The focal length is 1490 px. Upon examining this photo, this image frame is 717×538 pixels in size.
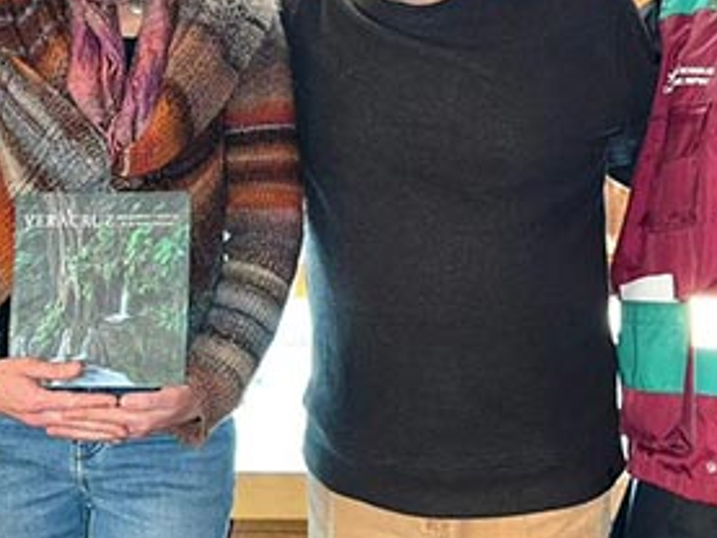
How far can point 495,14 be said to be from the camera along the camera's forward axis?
5.83 feet

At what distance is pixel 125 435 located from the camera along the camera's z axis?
5.35 feet

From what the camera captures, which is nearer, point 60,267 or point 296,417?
point 60,267

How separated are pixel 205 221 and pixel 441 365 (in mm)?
326

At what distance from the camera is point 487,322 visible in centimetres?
177

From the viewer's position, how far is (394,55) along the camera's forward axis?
5.80 feet

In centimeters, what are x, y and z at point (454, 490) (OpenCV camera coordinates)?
(11, 26, 179)

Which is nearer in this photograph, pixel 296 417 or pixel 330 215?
pixel 330 215

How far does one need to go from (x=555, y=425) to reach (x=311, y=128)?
45 centimetres

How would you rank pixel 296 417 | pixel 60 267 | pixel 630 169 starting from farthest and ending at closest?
1. pixel 296 417
2. pixel 630 169
3. pixel 60 267

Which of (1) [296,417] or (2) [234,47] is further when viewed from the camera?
(1) [296,417]

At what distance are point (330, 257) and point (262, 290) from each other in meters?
0.14

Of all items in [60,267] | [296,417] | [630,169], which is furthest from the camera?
[296,417]

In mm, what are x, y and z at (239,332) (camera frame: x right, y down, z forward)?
(-135, 72, 1696)

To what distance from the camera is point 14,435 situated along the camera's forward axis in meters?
1.68

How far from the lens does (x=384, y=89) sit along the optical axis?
5.79 ft

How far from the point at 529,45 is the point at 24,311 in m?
0.67

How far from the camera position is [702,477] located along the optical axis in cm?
171

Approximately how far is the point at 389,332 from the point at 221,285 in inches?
8.3

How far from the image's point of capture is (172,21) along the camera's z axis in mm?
1680

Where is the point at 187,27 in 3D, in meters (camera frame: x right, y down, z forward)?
(-0.19, -0.27, 1.67)

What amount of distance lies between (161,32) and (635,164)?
608 millimetres

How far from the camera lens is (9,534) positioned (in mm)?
1693
